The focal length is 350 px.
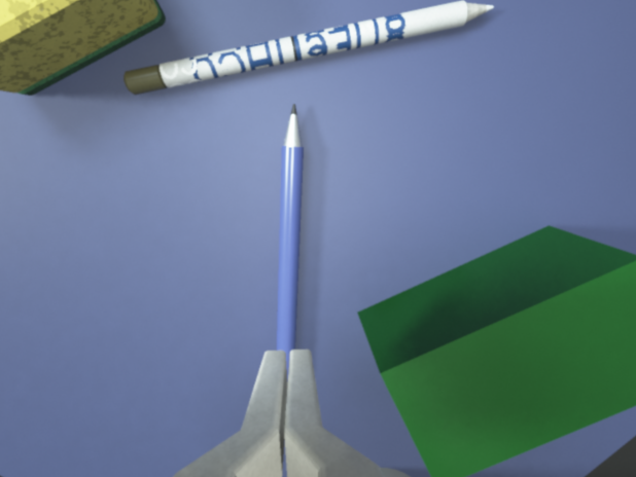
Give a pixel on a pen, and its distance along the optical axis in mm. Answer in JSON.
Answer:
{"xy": [289, 235], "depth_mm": 133}

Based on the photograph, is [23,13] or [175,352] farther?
[175,352]

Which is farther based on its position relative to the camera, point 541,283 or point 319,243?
point 319,243

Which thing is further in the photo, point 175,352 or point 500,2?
point 175,352

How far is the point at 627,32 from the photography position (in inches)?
5.09

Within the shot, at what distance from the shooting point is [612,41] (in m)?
0.130

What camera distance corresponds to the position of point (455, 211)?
14.4 cm

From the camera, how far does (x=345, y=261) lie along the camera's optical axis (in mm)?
147

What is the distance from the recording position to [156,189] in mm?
133

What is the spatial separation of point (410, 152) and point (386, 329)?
0.070 meters

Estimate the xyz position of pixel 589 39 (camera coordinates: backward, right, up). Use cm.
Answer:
(-12.9, 10.1, 7.4)

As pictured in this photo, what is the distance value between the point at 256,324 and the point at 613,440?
201 mm

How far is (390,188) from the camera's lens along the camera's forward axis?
139 mm

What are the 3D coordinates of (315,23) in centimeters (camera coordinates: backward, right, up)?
(-12.1, -0.1, 7.6)

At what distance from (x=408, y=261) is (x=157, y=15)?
5.03 inches

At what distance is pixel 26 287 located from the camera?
5.52 inches

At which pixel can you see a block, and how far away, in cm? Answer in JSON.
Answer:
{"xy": [514, 349], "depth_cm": 11.4}

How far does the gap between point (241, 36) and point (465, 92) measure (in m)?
0.085

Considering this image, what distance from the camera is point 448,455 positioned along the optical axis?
4.92 inches
